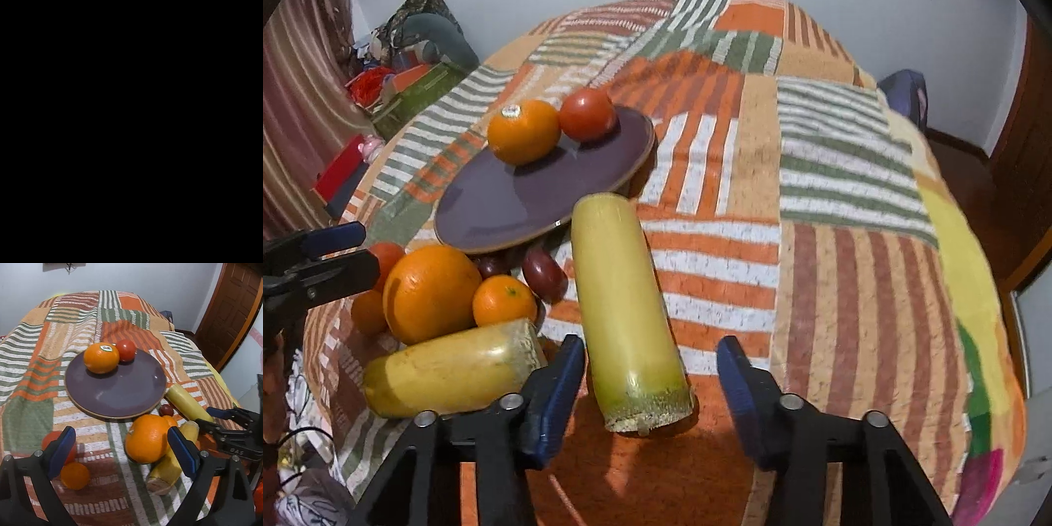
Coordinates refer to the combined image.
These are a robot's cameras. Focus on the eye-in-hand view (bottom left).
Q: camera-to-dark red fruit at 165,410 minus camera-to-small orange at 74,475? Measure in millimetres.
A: By about 85 millimetres.
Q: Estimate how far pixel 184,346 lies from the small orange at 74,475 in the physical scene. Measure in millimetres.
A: Estimated: 445 millimetres.
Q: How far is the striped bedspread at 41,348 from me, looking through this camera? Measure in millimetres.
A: I'd estimate 251 millimetres.
